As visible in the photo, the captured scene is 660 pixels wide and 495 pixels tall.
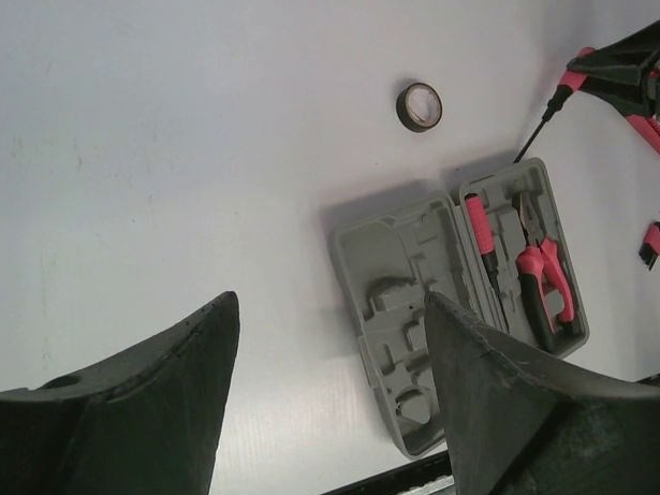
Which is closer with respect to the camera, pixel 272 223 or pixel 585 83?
pixel 272 223

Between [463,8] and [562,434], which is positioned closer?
[562,434]

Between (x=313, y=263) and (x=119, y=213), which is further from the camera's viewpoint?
(x=313, y=263)

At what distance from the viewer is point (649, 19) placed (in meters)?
0.551

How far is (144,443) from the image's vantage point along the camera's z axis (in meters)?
0.077

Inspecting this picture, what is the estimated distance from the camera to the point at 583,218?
47.1 cm

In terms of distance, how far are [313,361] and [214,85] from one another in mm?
221

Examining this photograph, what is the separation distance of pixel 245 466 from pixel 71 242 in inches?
7.68

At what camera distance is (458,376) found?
10.9 cm

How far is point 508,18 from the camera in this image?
1.439 feet

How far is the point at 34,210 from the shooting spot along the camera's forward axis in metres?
0.257

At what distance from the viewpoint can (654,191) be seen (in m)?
0.534

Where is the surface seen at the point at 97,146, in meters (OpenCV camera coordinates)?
(-0.152, -0.066, 0.273)

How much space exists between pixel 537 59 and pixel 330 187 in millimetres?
300

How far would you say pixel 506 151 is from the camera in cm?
42.6

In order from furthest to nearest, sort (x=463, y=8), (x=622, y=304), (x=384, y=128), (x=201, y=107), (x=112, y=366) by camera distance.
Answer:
1. (x=622, y=304)
2. (x=463, y=8)
3. (x=384, y=128)
4. (x=201, y=107)
5. (x=112, y=366)

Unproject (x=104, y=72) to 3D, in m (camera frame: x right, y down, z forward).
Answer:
(-0.149, -0.116, 0.278)

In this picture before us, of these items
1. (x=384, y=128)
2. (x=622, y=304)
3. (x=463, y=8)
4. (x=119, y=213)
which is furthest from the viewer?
(x=622, y=304)

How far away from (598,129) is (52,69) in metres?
0.548

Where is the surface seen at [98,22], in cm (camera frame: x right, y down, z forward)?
(-15.4, -14.9, 27.7)

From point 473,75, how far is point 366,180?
171 millimetres

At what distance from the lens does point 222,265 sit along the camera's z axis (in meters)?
0.302

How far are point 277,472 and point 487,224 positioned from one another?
0.273 metres
